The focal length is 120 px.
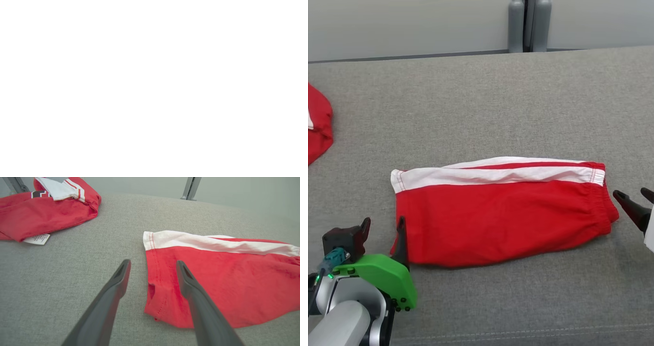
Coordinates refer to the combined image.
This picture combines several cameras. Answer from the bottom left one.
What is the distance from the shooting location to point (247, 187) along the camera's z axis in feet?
2.19

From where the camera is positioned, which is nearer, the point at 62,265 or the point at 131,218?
the point at 62,265

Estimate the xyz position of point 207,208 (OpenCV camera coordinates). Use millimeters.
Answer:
(184, -154, 354)

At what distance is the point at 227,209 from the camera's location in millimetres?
375

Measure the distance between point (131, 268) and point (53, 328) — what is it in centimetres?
12.4

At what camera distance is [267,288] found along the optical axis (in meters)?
0.17

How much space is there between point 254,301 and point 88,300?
227mm

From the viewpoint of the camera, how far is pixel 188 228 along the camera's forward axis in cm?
26.3

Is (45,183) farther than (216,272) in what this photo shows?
Yes

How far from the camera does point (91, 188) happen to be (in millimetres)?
298

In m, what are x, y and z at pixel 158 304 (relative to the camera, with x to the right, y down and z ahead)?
(0.011, 0.058, 0.140)

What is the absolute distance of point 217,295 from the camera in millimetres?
152

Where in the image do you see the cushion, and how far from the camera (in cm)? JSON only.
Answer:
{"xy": [46, 271], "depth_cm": 16.8}

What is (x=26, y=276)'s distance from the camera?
16.1 cm

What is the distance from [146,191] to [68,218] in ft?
1.96

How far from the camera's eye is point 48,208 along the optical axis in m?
0.22

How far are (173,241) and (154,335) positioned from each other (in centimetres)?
14.1

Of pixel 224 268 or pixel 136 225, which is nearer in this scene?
pixel 224 268
